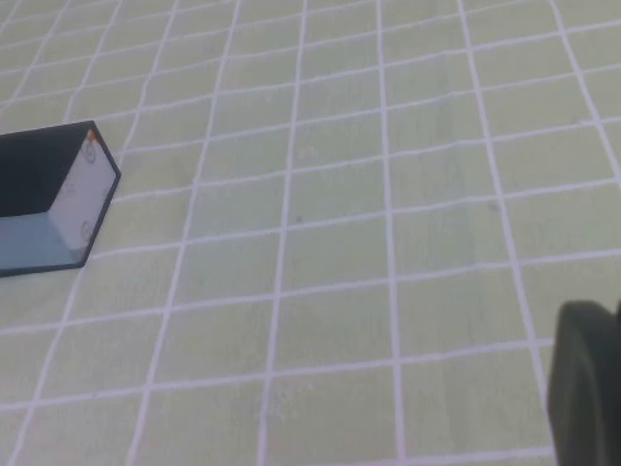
Pixel (160, 377) — depth?
A. 30.1 centimeters B. 20.0 centimeters
Answer: A. 30.1 centimeters
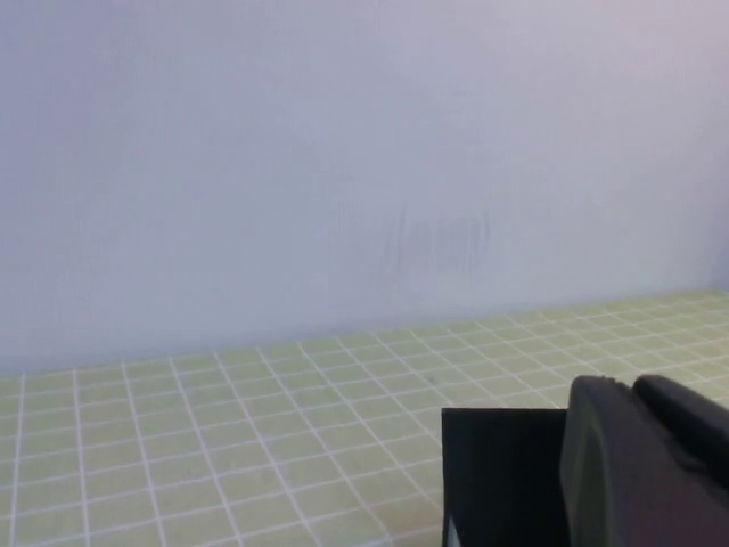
Pixel (689, 179) — depth?
A. 155.2 centimeters B. 95.2 centimeters
Answer: B. 95.2 centimeters
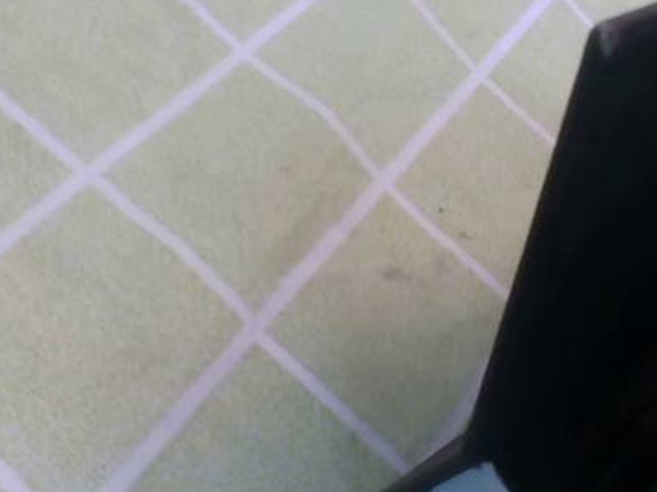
Pixel (39, 144) — depth?
A. 29.4 centimeters B. 49.5 centimeters C. 10.4 centimeters D. 17.4 centimeters
Answer: D. 17.4 centimeters
